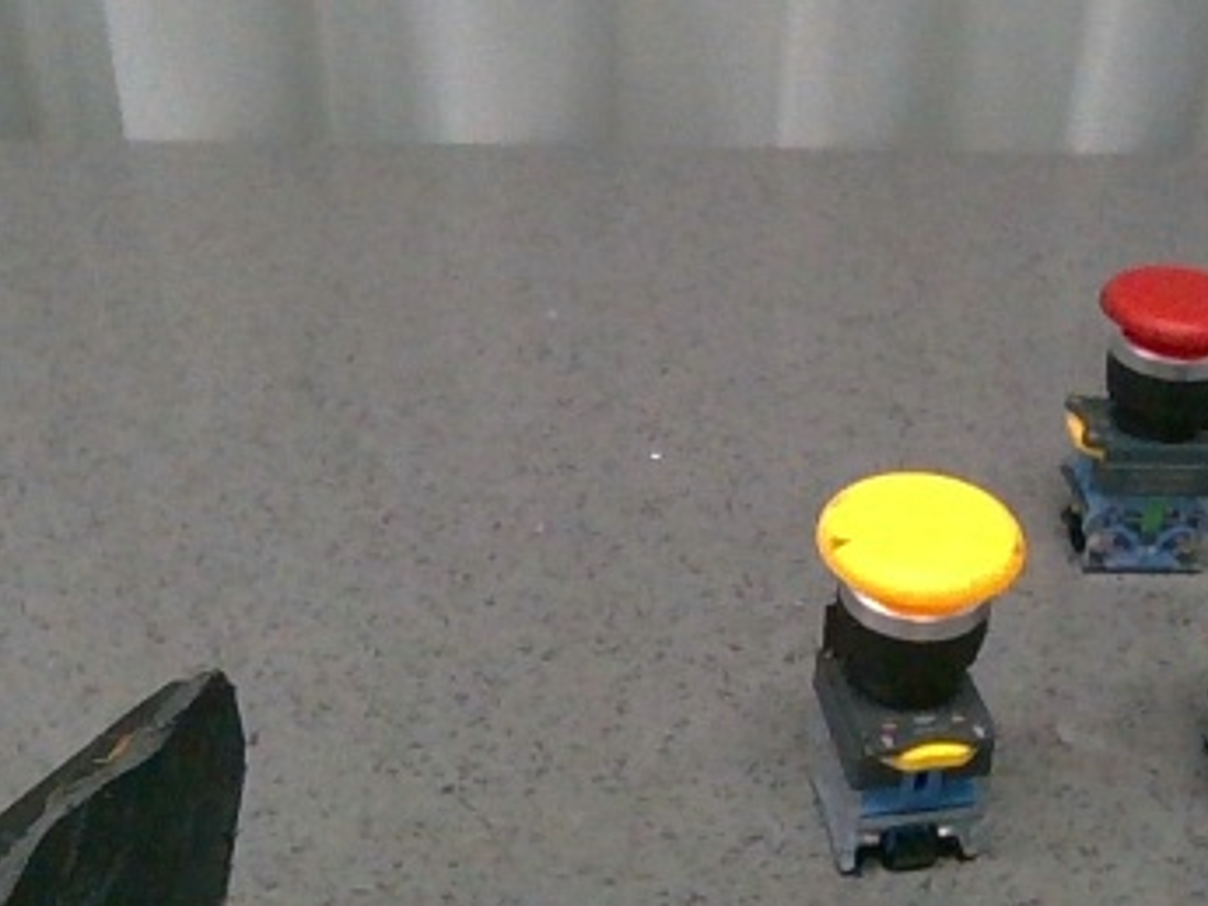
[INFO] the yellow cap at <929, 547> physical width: 1.5 inches
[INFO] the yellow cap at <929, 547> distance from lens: 10.2 inches
